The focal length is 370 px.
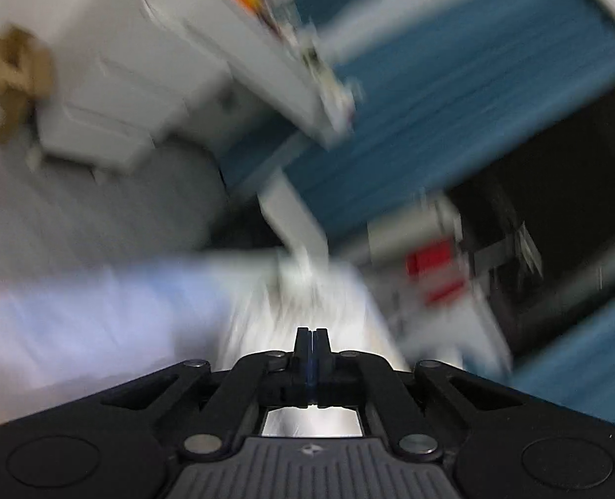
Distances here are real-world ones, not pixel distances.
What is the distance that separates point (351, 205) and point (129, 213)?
1139 mm

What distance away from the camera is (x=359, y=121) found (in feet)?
6.652

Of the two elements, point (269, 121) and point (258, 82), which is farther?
point (269, 121)

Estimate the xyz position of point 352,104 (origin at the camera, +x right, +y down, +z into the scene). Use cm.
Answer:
(25.6, -82.4, 201.1)

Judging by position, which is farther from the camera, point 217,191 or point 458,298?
point 217,191

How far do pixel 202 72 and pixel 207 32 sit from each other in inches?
5.80

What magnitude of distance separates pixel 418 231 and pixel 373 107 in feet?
3.015

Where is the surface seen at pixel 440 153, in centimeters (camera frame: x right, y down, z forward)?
(70.5, -50.8, 185.4)

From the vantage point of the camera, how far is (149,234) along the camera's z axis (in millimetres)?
1391

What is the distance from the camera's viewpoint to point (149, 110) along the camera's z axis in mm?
1075

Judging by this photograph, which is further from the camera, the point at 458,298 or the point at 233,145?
the point at 233,145

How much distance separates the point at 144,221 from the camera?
1402 millimetres

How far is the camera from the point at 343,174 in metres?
2.028

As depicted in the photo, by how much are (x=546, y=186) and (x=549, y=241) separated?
0.317 metres

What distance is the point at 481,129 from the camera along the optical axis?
1.778m

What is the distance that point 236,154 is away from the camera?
7.087 feet

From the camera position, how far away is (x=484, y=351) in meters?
1.746
